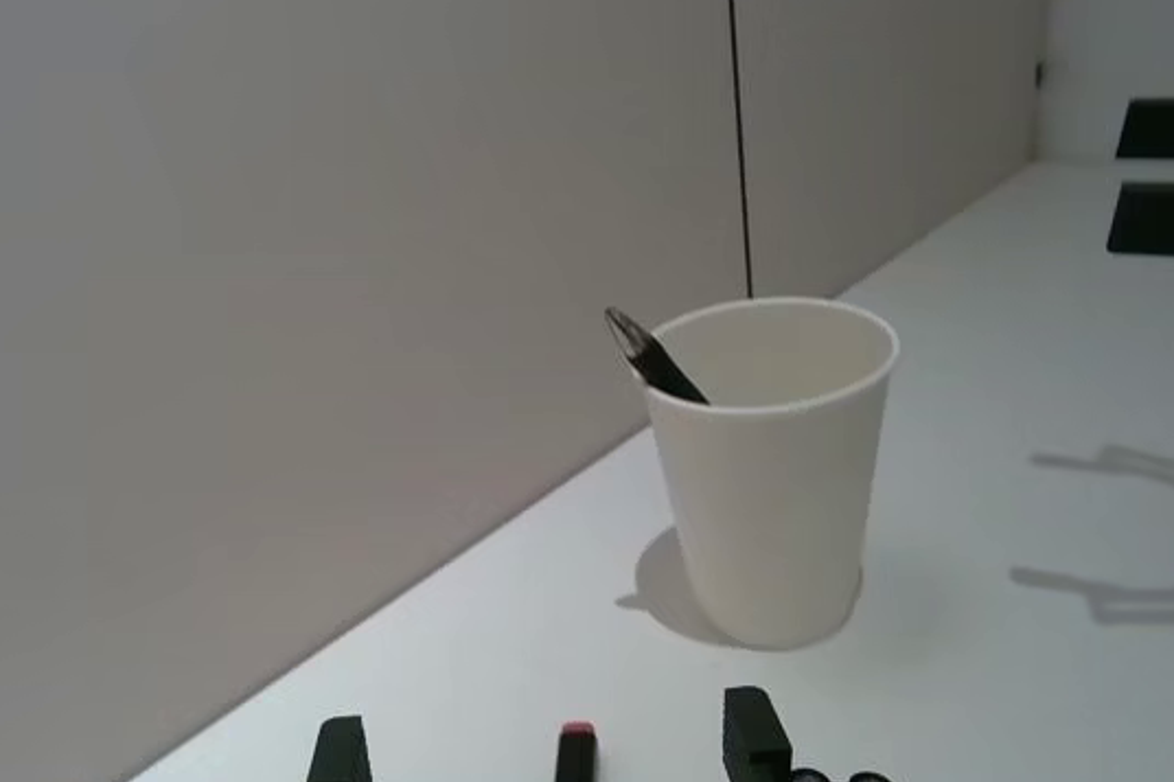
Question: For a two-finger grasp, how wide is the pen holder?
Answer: 7.0 centimetres

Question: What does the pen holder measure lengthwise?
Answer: 13.0 centimetres

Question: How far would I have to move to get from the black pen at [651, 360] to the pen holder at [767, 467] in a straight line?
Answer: 5.1 centimetres

